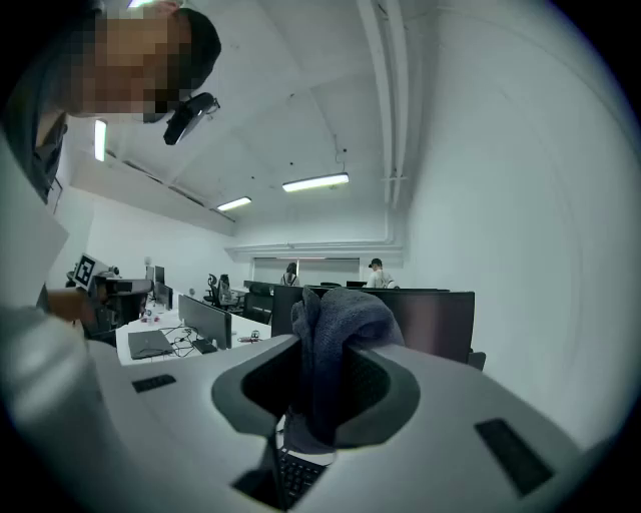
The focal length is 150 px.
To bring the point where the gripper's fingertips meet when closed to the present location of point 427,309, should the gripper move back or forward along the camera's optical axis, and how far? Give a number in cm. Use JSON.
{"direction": "forward", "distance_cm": 22.2}

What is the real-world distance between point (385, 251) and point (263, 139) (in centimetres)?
324.3

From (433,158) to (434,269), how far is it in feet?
4.213

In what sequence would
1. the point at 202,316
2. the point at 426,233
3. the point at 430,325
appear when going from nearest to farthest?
the point at 430,325
the point at 202,316
the point at 426,233

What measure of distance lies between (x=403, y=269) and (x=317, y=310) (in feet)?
11.447

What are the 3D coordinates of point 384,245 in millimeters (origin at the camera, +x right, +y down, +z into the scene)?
(1345, -245, 3079)

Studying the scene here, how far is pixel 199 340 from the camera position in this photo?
76.7 cm

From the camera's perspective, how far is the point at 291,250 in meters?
4.123

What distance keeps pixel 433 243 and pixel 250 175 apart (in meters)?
3.651

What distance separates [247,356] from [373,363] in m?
0.062

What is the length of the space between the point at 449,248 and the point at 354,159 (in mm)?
2181

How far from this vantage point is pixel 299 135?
202.9 cm

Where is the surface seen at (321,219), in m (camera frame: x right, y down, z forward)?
(0.002, -0.942, 3.727)

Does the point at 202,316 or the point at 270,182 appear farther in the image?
the point at 270,182

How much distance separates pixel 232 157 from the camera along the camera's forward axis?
243.6 cm

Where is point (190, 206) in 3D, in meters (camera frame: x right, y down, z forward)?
(-3.981, -1.550, 3.672)

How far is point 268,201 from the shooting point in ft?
13.040

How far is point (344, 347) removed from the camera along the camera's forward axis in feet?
0.279

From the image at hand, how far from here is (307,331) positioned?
93 mm

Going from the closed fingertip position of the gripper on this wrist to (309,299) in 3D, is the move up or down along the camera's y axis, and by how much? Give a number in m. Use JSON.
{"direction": "up", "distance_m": 0.026}

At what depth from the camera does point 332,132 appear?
6.374ft

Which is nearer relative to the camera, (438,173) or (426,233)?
(438,173)

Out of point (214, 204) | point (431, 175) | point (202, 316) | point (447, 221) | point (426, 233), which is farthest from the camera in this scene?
point (214, 204)

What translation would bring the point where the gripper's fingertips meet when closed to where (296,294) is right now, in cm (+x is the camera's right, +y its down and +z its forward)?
(-6.9, 6.4, 36.6)

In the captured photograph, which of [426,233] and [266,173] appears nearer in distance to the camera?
[426,233]

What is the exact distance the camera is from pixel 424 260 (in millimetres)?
1906

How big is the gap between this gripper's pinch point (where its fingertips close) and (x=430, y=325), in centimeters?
37.3
